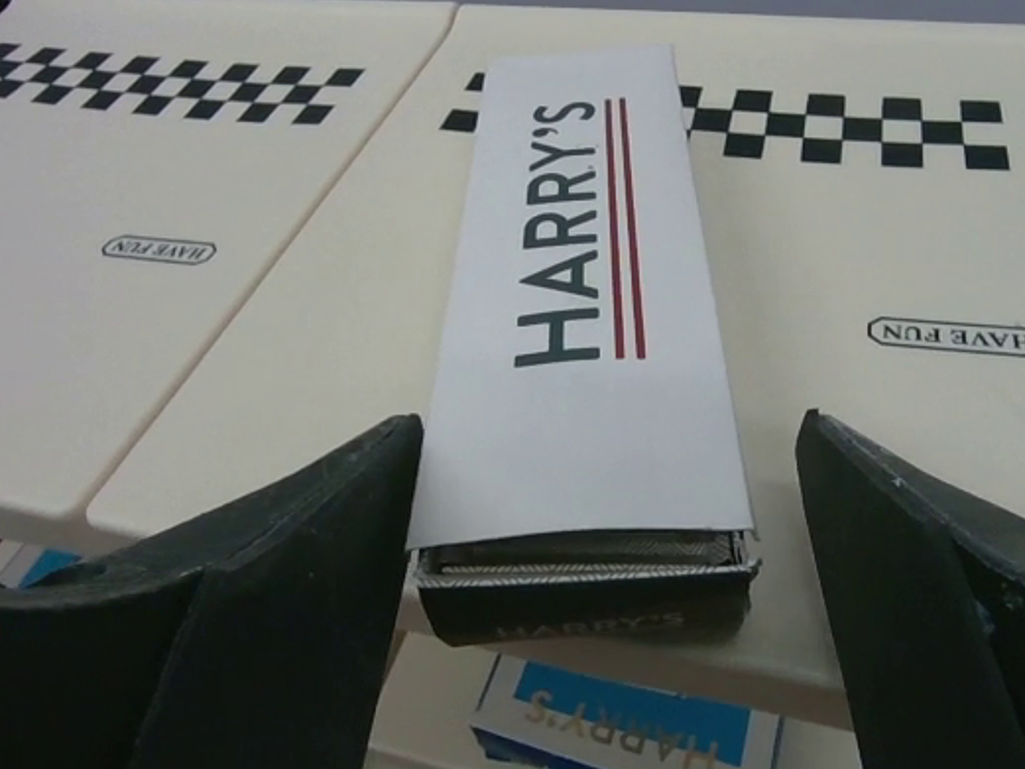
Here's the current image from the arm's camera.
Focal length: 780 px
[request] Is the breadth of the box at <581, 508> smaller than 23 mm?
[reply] no
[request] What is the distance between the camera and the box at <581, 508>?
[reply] Its depth is about 125 mm.
